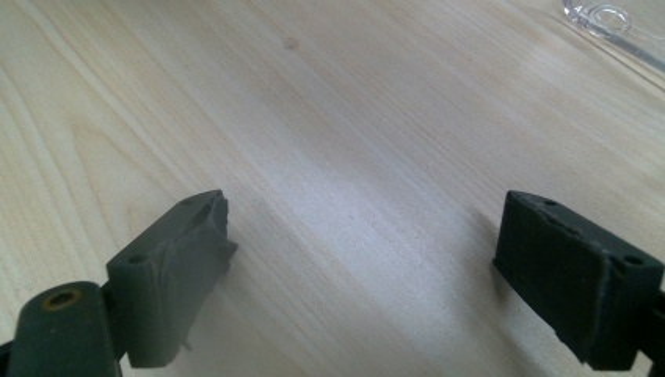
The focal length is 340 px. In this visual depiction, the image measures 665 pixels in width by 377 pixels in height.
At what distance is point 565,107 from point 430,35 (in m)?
0.056

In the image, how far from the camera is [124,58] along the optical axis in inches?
5.15

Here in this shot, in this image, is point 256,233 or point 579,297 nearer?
point 579,297

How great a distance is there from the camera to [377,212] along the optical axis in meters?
0.107

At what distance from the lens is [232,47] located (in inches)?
5.22

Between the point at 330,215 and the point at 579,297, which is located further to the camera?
the point at 330,215

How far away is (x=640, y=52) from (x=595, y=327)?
12.4 cm

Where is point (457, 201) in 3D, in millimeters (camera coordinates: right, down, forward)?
(40, 4, 109)

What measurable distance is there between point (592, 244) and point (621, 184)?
0.067m

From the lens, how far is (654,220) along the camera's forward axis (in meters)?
0.106

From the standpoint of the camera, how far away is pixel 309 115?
121 mm

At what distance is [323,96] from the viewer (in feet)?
0.406

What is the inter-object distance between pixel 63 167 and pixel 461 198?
0.435 feet

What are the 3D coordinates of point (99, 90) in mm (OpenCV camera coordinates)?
(-86, -36, 126)

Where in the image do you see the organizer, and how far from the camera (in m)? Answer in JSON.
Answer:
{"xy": [607, 19], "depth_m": 0.135}

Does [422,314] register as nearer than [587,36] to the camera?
Yes

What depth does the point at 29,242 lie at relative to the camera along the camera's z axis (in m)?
0.104

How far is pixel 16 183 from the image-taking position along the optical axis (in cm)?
11.2
